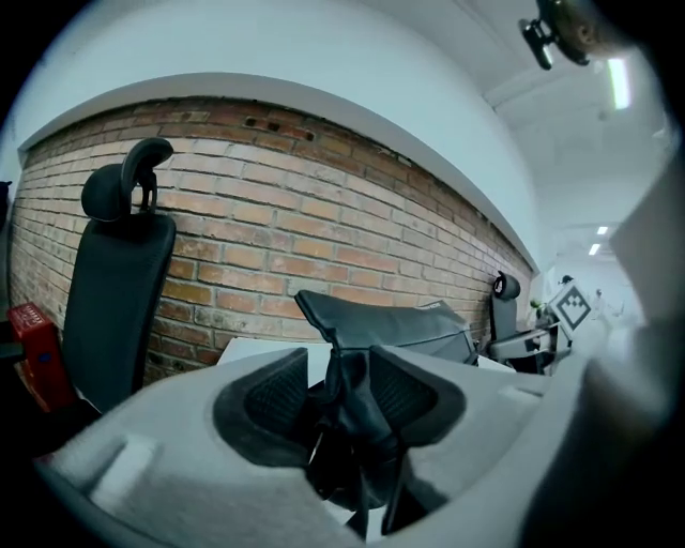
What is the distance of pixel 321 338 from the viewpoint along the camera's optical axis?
466 mm

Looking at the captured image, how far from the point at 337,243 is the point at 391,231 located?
201 mm

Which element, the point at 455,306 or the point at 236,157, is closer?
the point at 236,157

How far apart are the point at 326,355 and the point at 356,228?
15.24 inches

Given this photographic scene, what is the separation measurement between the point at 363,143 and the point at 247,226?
0.472 meters

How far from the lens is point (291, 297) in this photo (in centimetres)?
43.0

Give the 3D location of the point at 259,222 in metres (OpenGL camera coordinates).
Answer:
(-0.217, 0.132, -0.390)

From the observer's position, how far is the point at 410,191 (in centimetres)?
55.8

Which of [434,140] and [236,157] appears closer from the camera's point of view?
[236,157]

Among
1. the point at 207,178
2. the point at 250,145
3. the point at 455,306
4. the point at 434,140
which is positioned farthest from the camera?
the point at 455,306

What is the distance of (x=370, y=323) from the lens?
12.0 centimetres

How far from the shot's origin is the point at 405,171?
545 mm

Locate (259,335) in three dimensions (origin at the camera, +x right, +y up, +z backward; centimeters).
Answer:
(-22.8, -17.7, -40.3)

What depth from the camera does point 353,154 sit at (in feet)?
1.540

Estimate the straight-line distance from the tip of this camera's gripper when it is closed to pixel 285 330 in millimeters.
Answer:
376

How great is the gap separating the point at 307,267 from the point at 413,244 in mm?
397

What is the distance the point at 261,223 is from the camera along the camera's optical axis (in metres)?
0.392

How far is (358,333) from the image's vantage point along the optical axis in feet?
0.359

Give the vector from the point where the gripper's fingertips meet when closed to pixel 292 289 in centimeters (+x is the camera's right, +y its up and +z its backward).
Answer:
(-14.3, 0.5, -32.1)

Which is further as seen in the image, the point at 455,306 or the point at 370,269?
the point at 455,306

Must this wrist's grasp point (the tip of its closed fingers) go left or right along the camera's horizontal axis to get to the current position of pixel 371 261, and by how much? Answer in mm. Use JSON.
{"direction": "right", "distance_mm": 89}

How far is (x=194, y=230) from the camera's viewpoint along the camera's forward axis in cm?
32.8

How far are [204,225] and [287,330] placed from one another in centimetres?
36.3

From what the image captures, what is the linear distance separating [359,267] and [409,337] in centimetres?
37.3

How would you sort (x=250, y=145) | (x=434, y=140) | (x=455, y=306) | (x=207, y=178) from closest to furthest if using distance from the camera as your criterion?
1. (x=207, y=178)
2. (x=250, y=145)
3. (x=434, y=140)
4. (x=455, y=306)

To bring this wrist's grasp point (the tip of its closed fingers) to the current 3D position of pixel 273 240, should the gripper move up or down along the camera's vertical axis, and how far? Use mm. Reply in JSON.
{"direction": "up", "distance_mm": 138}

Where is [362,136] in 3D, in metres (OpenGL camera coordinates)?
(0.073, 0.482, -0.472)
